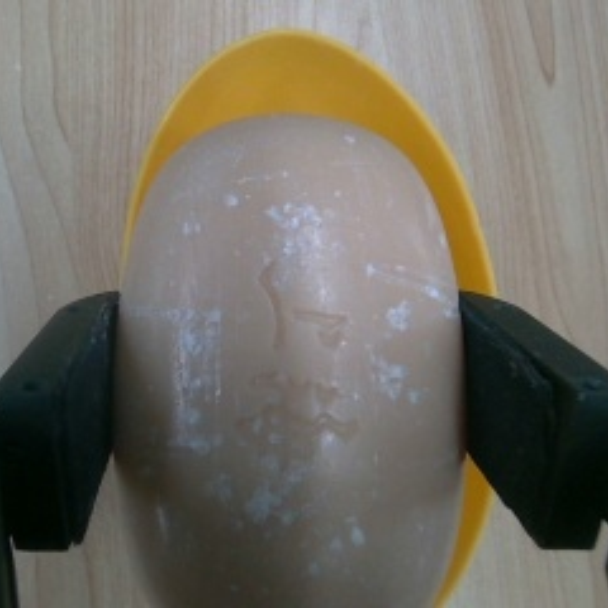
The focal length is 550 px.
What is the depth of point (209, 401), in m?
0.069
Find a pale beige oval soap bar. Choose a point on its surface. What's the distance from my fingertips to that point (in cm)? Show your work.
Where the fingertips would meet: pixel (283, 335), depth ≈ 11.2 cm
Pale beige oval soap bar: pixel (290, 449), depth ≈ 6.7 cm
Ahead = object depth − fingertip depth = 6.7 − 11.2 = -4.5 cm
Right of the fingertips ≈ -0.3 cm
Down from the fingertips ≈ 1.1 cm
Total distance = √(ahead² + right² + down²) = √((-4.5)² + (-0.3)² + 1.1²) = 4.6 cm
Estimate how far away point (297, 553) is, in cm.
6.6
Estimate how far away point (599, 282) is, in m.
0.170
